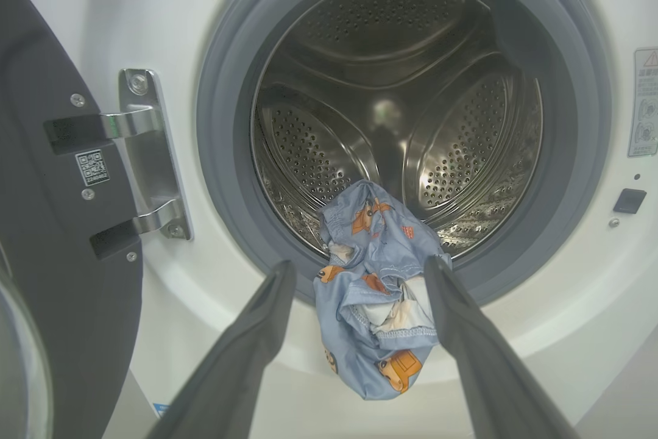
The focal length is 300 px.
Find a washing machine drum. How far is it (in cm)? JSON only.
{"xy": [407, 95], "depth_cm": 55.1}
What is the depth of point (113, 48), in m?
0.205
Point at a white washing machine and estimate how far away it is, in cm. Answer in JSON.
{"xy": [580, 227], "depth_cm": 27.2}
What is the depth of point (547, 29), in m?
0.187
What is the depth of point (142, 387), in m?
0.362
